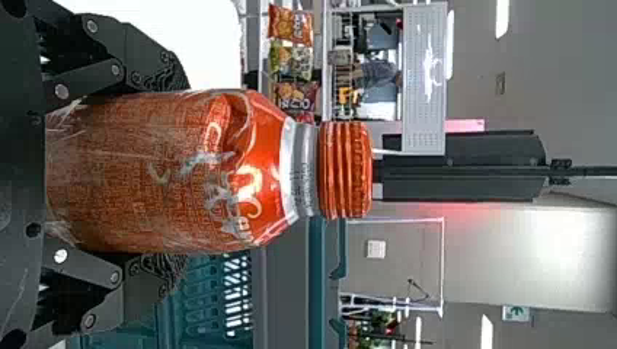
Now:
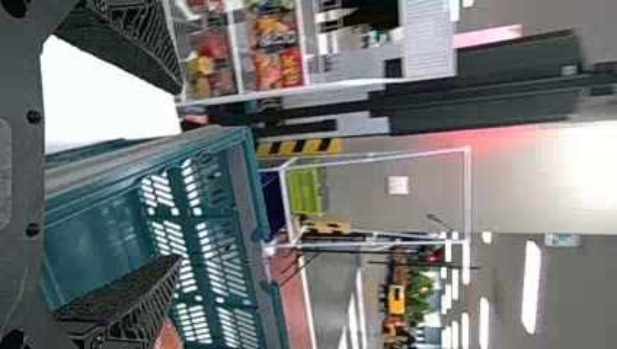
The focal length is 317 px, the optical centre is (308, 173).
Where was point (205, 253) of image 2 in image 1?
hidden
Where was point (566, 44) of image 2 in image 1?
[530, 141]
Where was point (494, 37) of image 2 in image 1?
[469, 127]
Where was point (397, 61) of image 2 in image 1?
[398, 137]
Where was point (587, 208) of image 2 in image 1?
[541, 283]
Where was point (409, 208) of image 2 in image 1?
[384, 273]
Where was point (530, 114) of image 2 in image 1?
[503, 194]
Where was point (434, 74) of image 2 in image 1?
[426, 152]
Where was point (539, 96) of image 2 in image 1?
[511, 180]
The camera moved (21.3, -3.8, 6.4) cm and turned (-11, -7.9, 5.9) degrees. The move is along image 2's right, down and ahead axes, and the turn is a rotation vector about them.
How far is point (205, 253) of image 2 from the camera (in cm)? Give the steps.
In image 1: hidden, so can't triangulate
Estimated depth ≈ 53.0 cm
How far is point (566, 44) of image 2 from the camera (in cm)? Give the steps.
In image 1: (530, 141)
Lens distortion: small
Without the rotation = (530, 141) rotated by (11, 7.9, -5.9) degrees = (608, 40)
Disparity in x = 608 - 566 = 42 px
Pixels from centre = 608 - 308 = 300 px
Depth = (focal length · move right - pixels from centre · move ahead) / disparity = (317 · 21.3 - 300 · 6.4) / 42 = (6752.1 - 1920) / 42 = 4832.1 / 42 = 115.1 cm
